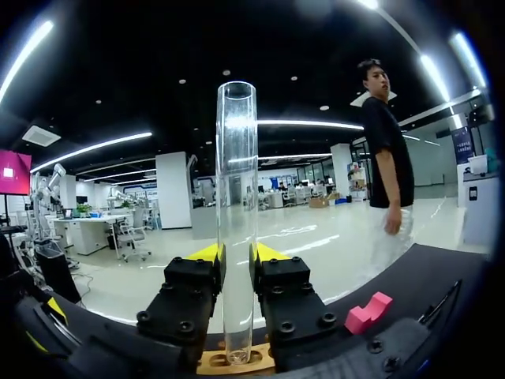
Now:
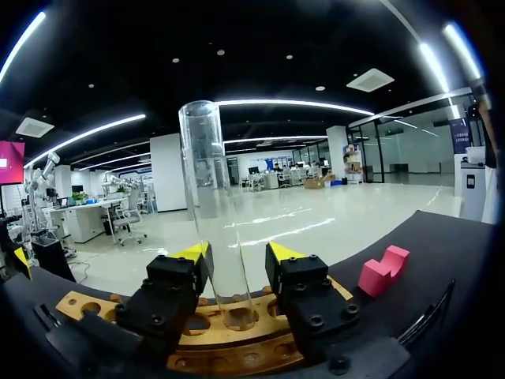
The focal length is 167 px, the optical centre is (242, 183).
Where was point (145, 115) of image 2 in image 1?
[152, 133]
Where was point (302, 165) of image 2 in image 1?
[307, 183]
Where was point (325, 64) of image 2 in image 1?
[329, 83]
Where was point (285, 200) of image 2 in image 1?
[289, 219]
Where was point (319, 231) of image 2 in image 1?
[322, 252]
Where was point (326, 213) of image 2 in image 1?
[330, 233]
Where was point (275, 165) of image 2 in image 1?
[280, 184]
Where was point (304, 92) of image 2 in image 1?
[308, 112]
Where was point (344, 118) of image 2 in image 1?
[348, 136]
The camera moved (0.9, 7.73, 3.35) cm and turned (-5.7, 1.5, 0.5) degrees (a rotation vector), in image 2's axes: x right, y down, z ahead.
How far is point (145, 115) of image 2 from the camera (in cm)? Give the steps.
Match in image 1: (152, 133)
Lens distortion: too large to triangulate
Estimated depth ≈ 332.1 cm
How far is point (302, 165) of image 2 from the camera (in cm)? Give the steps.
Match in image 1: (307, 183)
Lens distortion: small
Corrected for the turn = (307, 183) rotated by (5.7, -1.5, -0.5) degrees = (302, 166)
Shift in y = 166 − 165 = 1 px, too small to triangulate
Estimated depth ≈ 560.5 cm
